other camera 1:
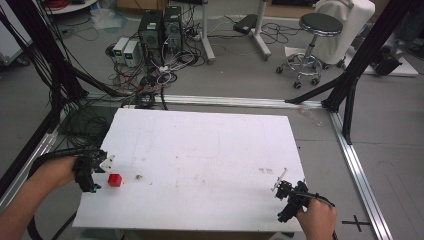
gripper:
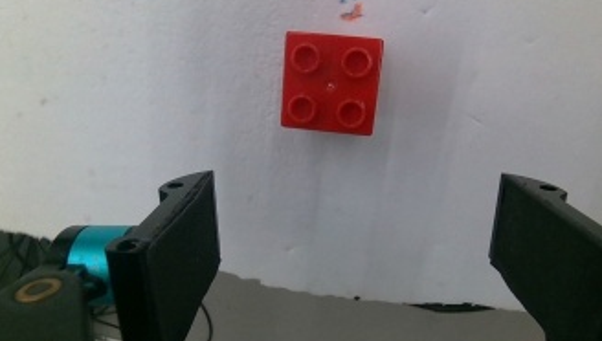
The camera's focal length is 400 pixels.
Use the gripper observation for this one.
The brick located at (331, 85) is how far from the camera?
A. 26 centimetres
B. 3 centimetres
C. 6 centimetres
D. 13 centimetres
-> D.
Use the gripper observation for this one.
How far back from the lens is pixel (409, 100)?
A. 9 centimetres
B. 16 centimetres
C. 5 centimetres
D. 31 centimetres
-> B.
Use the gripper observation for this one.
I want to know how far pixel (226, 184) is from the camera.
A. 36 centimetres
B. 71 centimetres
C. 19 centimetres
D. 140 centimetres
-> C.
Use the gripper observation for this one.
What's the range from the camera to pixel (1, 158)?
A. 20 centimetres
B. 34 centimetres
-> A.
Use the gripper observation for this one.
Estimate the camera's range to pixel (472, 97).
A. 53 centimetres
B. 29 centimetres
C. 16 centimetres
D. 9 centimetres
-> C.
